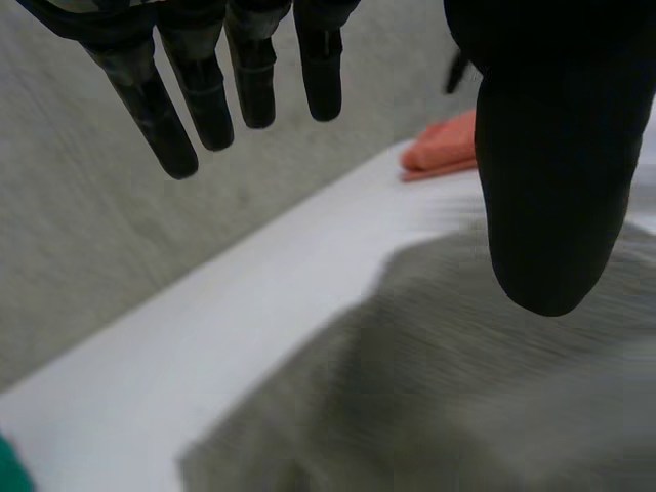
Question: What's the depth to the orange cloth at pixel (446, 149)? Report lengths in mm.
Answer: 595 millimetres.

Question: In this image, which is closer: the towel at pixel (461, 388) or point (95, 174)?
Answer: The towel at pixel (461, 388).

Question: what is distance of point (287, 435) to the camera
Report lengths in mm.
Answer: 276 millimetres.

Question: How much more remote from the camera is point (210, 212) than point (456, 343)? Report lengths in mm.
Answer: 450 millimetres.

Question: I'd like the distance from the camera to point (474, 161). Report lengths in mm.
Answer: 580 millimetres.

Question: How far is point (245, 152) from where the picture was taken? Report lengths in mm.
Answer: 771 millimetres.

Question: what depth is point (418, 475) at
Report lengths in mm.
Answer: 216 millimetres.

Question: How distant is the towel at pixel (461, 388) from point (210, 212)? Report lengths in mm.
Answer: 591 millimetres.

